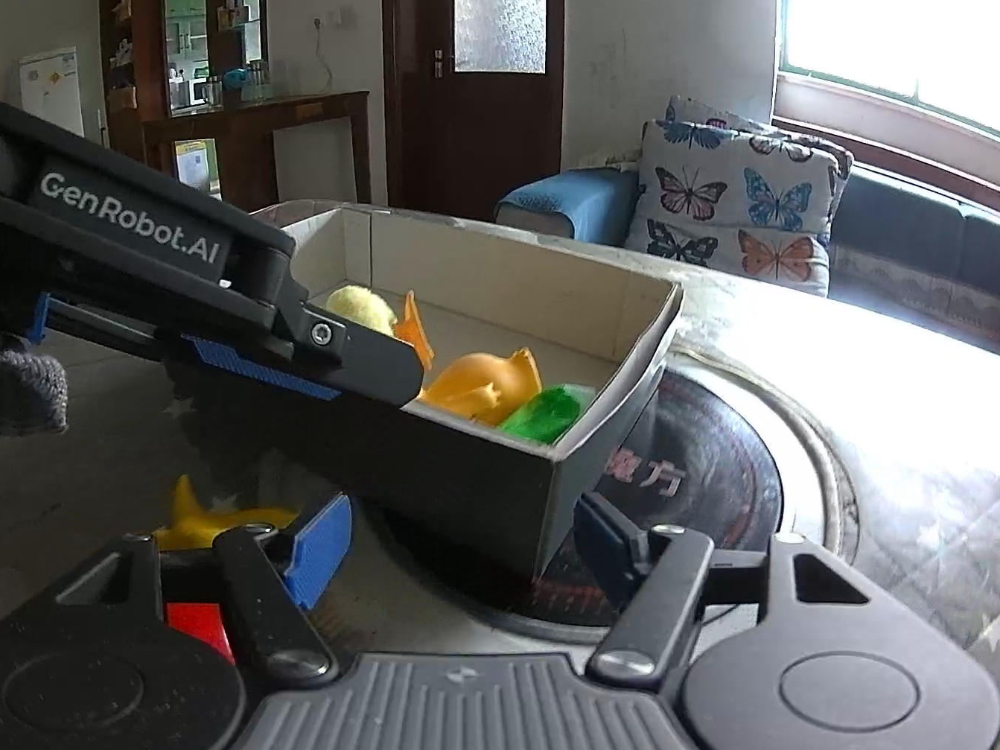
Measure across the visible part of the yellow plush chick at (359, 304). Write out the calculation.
Actual span ≈ 4.1 cm
Edges: (331, 293), (397, 320)
Span in pixels = √((397 - 331)² + (320 - 293)²) = 71 px
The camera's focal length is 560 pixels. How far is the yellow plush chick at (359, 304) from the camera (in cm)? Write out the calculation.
Depth = focal length · actual span / span in pixels = 560 · 4.1 / 71 = 32.3 cm
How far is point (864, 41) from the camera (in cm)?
166.3
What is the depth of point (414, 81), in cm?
237.0
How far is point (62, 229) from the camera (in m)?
0.07
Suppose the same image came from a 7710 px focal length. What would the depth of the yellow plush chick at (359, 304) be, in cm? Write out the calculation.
Depth = focal length · actual span / span in pixels = 7710 · 4.1 / 71 = 445.2 cm
